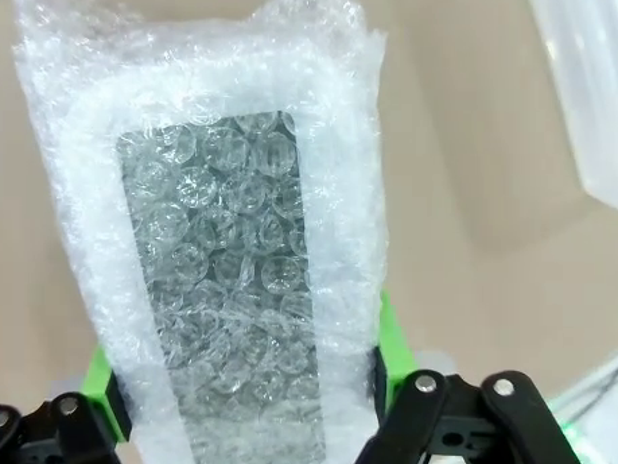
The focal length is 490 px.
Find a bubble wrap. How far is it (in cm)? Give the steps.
Pixel: (213, 271)
Edge pixels: (61, 234), (386, 229)
Span in the image = √((386 − 61)² + (234 − 229)²) = 325 px
Real span ≈ 7.5 cm
Depth = focal length × real span ÷ span in the image = 490 × 7.5 ÷ 325 = 11.3 cm
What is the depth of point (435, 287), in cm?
39.3
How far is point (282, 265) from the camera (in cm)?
10.8
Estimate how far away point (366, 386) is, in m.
0.117
